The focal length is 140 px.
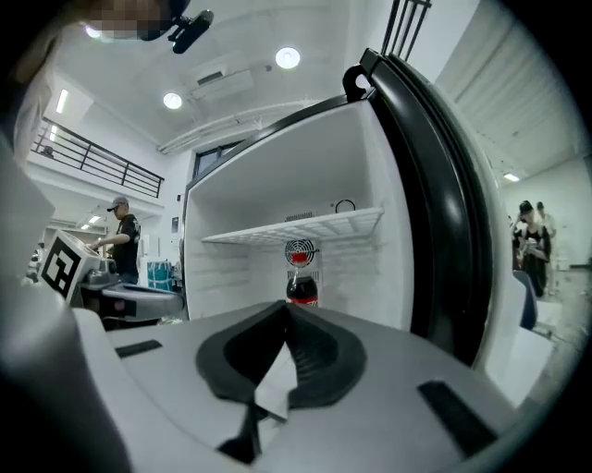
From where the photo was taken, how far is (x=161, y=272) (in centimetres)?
248.0

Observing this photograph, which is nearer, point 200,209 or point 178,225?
point 200,209

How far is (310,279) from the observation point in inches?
10.07

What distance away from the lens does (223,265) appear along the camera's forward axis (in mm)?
348

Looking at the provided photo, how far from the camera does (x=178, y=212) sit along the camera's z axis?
3.352 metres

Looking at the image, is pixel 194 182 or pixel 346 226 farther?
pixel 194 182

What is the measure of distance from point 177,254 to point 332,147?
4.415m

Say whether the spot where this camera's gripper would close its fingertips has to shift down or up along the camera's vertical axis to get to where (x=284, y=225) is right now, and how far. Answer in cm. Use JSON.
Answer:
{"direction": "up", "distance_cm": 6.7}

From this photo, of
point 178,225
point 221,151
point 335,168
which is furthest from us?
point 221,151

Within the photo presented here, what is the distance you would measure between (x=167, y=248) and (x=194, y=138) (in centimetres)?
339.3

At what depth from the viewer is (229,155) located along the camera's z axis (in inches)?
8.28

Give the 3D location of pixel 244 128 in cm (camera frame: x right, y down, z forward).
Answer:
(-127.0, -305.3, 329.6)

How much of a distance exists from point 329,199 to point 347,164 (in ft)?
0.406

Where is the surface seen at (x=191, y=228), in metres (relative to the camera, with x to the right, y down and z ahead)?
(-0.227, -0.018, 0.284)

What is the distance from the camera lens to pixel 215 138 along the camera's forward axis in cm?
336.0

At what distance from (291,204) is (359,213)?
23.5cm

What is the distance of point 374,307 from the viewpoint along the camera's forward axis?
0.257 m

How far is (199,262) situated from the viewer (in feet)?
0.959

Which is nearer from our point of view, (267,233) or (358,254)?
(267,233)

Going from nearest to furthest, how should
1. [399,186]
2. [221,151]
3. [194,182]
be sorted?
1. [399,186]
2. [194,182]
3. [221,151]

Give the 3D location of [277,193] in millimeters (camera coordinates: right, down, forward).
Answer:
(-26, -97, 308)

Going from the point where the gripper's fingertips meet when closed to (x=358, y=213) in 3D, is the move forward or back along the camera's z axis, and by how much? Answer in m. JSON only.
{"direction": "forward", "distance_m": 0.040}

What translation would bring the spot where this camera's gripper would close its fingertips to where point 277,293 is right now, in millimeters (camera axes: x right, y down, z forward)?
(-26, 110, 277)

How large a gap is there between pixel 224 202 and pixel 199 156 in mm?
5145

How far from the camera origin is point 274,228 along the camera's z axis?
203mm

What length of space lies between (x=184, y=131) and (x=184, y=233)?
5238mm

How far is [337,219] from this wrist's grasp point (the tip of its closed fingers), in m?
0.113
